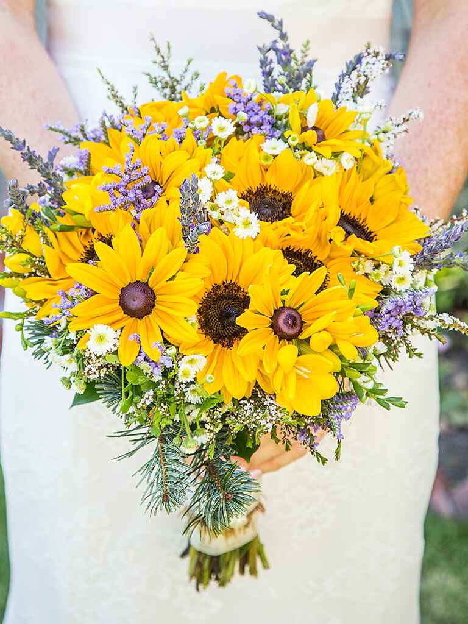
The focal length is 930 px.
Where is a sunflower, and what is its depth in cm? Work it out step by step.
Location: (226, 309)
Endpoints: (225, 398), (234, 235)
Size in pixels = √((234 − 225)² + (398 − 235)²) = 163 px
True size ≈ 10.8 cm
Depth = focal length × true size / size in pixels = 930 × 10.8 / 163 = 61.6 cm
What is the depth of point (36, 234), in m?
0.65
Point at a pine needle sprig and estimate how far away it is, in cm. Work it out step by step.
Location: (217, 490)
Endpoints: (211, 533), (225, 433)
Size in pixels = √((225 − 211)² + (533 − 433)²) = 101 px
True size ≈ 7.2 cm
Depth = focal length × true size / size in pixels = 930 × 7.2 / 101 = 66.3 cm
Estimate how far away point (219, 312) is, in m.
0.62
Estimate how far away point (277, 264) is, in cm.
59.6
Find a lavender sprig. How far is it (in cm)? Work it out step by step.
Location: (284, 61)
Endpoints: (263, 10), (294, 90)
Size in pixels = √((294 − 263)² + (90 − 10)²) = 86 px
True size ≈ 6.6 cm
Depth = focal length × true size / size in pixels = 930 × 6.6 / 86 = 71.4 cm
